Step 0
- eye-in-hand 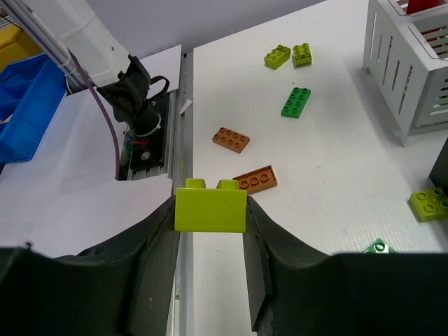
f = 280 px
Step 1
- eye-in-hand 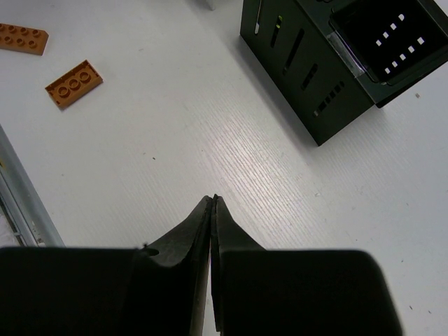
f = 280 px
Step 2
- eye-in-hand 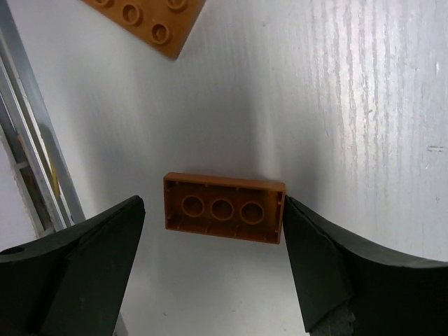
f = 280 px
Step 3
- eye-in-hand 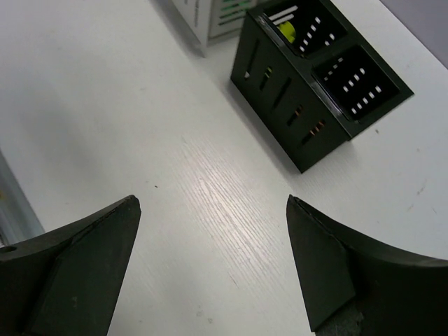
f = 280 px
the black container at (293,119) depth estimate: 0.35 m
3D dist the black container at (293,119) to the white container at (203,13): 0.19 m
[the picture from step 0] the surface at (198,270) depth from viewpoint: 0.38 m
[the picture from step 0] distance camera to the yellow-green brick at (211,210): 0.12 m
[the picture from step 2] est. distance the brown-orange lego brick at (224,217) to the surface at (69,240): 0.08 m
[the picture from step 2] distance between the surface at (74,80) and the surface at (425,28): 0.17 m
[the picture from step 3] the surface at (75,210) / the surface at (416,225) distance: 0.48 m
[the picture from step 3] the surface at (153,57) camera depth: 0.43 m
